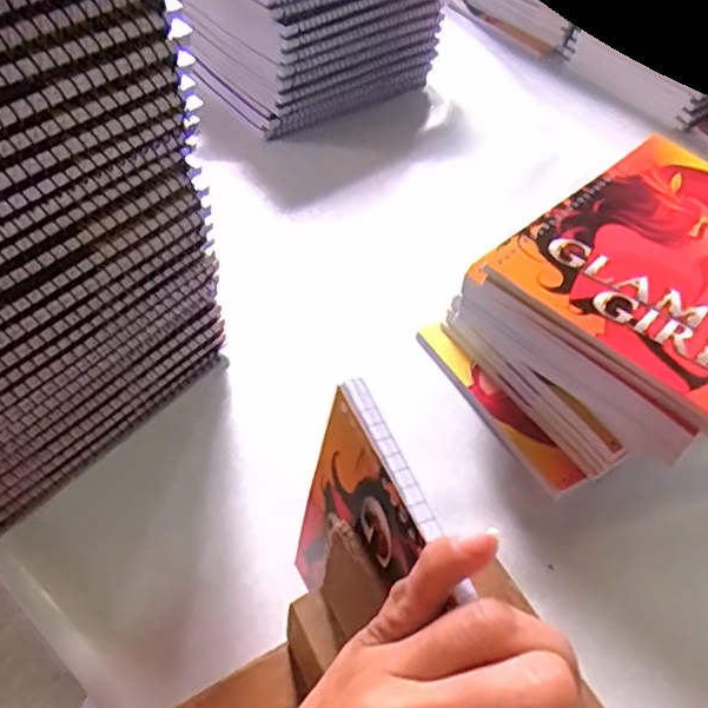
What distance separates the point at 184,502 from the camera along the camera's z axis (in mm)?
383

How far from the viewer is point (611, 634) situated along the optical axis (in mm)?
354

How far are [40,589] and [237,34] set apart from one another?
498 millimetres

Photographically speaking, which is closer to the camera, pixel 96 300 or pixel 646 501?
pixel 96 300

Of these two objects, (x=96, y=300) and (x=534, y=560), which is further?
(x=534, y=560)

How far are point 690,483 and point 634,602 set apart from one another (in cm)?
9.3

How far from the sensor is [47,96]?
0.246 m

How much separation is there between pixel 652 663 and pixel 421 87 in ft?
1.751

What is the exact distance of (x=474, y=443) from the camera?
0.420 metres

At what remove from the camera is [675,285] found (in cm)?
36.7

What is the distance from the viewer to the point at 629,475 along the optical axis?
415mm

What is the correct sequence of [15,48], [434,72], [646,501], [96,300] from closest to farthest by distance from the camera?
[15,48] < [96,300] < [646,501] < [434,72]

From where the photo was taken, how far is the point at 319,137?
0.616 meters

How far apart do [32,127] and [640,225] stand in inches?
12.71

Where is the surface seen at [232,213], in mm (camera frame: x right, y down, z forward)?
(-87, -102, 496)

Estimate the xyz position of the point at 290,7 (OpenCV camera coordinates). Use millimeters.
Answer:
(-49, -267, 525)

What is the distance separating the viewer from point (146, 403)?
16.00 inches

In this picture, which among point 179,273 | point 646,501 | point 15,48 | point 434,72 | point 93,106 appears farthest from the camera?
point 434,72

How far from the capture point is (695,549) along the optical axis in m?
0.392

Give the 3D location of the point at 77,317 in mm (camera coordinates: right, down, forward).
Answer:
(-127, -17, 318)

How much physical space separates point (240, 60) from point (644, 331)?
473 mm

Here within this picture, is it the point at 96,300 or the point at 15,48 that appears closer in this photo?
the point at 15,48

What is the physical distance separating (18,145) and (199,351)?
18.9 cm
